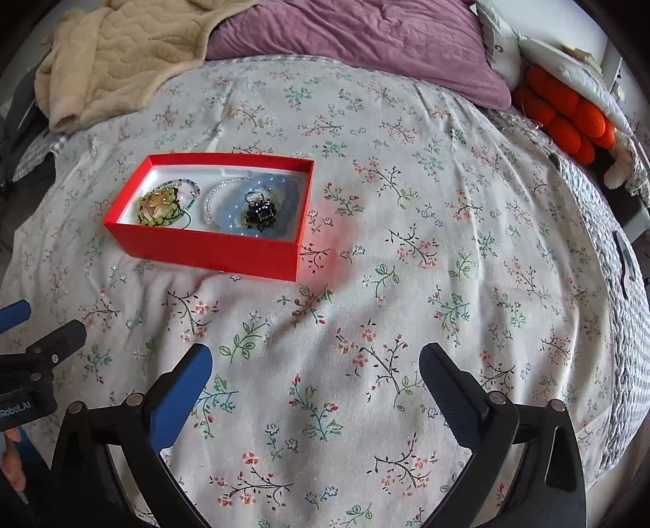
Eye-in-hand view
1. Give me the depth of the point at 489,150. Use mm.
About 292 millimeters from the camera.
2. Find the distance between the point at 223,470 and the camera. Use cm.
It's roughly 13.1 centimeters from the lens.
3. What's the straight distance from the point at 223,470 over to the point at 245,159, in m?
About 0.260 meters.
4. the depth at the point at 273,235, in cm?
Roughly 18.5 centimeters.
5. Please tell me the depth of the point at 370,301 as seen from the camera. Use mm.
The point at 370,301 sits about 200 millimeters away.
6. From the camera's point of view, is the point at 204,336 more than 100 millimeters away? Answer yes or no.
yes
